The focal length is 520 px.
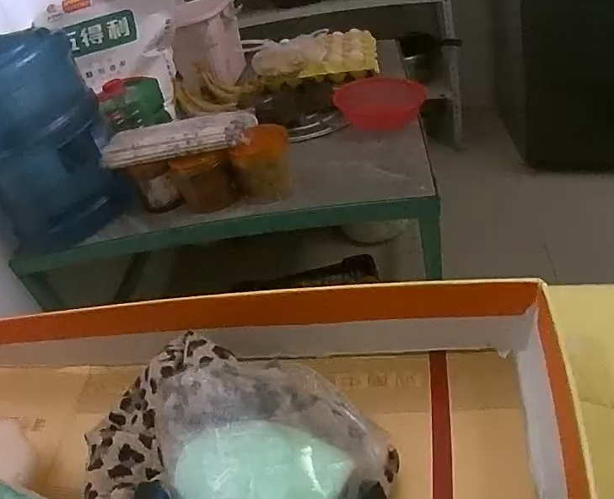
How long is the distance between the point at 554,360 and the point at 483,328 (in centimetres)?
3.3

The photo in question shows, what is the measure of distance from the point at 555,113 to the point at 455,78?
36.7 cm

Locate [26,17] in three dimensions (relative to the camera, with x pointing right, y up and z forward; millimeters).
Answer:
(-642, 598, 1030)

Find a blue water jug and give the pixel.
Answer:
(25, 138)

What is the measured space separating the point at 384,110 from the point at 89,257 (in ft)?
1.993

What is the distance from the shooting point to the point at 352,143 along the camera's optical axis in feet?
3.041

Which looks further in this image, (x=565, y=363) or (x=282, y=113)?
(x=282, y=113)

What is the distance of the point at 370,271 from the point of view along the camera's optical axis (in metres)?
1.367

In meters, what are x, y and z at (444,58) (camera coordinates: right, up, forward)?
(0.483, 0.688, 1.704)

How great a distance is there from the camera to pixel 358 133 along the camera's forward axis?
94.9 cm

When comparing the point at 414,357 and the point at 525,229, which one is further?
the point at 525,229

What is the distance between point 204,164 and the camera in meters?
0.812

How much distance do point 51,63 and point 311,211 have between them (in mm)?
497

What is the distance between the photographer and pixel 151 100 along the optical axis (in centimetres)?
108.6

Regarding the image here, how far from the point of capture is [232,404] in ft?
0.396

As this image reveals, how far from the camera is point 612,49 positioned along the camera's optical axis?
1.362 metres

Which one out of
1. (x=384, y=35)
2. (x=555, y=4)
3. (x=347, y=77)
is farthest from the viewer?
(x=384, y=35)

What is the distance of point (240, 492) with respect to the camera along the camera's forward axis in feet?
0.321
